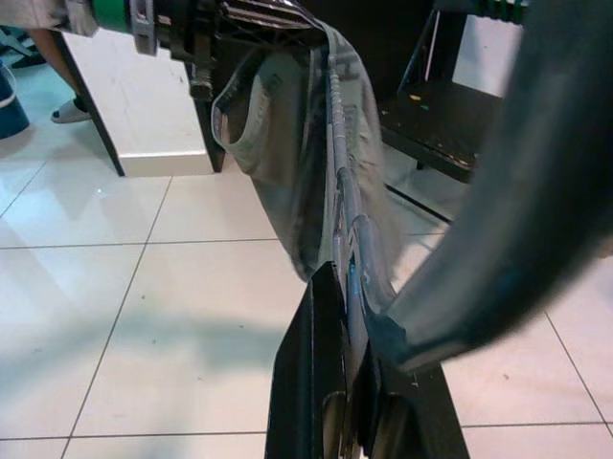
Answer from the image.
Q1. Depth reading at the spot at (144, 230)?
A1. around 113.3 cm

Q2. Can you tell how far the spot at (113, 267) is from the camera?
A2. around 104.6 cm

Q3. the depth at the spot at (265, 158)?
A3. around 27.8 cm

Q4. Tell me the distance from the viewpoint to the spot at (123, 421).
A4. around 79.7 cm

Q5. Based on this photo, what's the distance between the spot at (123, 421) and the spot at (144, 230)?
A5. around 52.3 cm

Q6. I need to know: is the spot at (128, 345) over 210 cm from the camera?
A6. nope

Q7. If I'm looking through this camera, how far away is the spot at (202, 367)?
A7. around 85.6 cm

